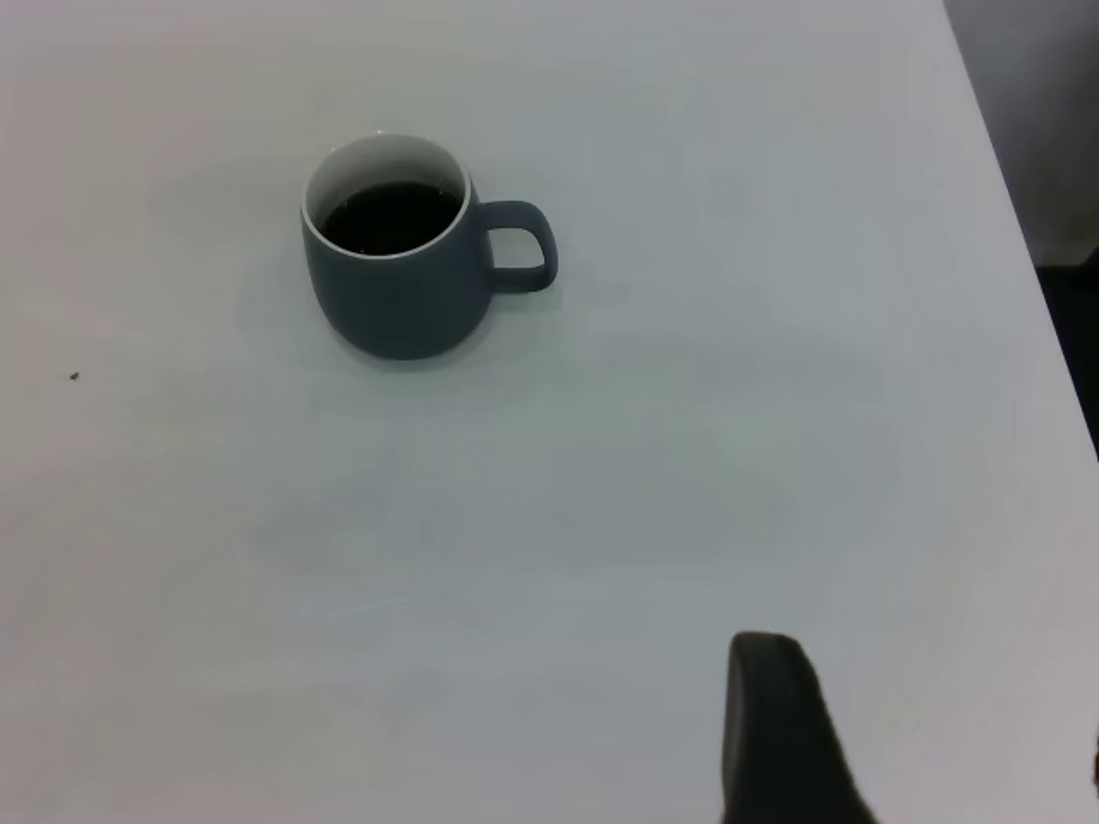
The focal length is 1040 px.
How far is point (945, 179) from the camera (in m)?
0.560
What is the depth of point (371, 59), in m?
0.596
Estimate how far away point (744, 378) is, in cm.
49.8
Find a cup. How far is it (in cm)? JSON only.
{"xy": [402, 284], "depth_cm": 45.9}
